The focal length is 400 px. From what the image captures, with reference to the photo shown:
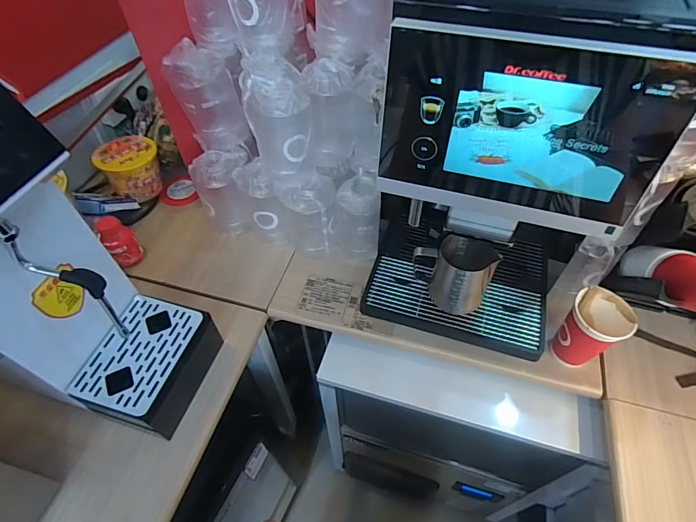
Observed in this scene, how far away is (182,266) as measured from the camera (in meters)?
0.86

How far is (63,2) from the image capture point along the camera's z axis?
0.97 metres

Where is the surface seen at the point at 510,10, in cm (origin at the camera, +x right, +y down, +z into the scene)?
(18.3, -28.2, 45.4)

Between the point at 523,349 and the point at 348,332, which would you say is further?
the point at 348,332

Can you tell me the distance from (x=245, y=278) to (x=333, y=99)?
392 millimetres

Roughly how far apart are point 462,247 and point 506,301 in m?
0.13

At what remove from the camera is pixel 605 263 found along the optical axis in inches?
26.40

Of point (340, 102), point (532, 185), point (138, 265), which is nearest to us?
point (532, 185)

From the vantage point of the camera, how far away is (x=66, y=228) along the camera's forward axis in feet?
1.71

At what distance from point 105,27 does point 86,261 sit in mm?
858

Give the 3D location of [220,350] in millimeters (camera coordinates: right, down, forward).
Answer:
(-226, 160, 719)

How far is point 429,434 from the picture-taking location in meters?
1.12

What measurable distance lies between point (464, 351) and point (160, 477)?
524mm

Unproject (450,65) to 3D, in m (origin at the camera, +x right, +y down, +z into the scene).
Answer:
(0.208, -0.394, 0.812)

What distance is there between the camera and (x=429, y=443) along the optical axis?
112.0 centimetres

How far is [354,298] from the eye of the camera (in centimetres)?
78.4

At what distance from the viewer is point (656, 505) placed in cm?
55.8

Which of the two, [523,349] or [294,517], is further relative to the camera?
[294,517]

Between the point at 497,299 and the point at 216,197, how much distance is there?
58.4cm

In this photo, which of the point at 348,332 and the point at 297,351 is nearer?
the point at 348,332

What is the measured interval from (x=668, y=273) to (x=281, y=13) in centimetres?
78.9

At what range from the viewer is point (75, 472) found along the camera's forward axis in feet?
2.00

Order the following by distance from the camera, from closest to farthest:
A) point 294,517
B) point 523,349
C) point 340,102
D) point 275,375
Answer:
point 523,349 < point 340,102 < point 275,375 < point 294,517
